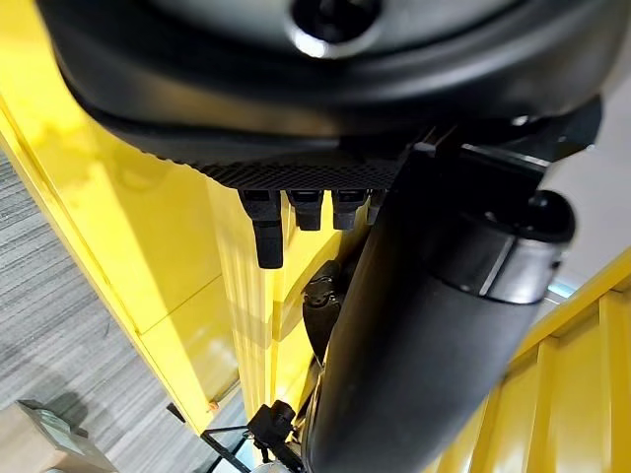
(1) What is the depth value of the spot at pixel [133, 386]? Give it in m. Return JSON.
Solution: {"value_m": 0.907}
(2) By what amount is the spot at pixel [128, 253] deeper than the spot at pixel [530, 245]? Give it in m. Return JSON.
Solution: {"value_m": 0.492}
(3) distance camera the spot at pixel [35, 258]
Give it in m. Return JSON.
Solution: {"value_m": 0.603}
(4) Let me check the distance from the spot at pixel [530, 245] to the spot at pixel [128, 253]. Give it in m. Return JSON.
Solution: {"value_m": 0.631}
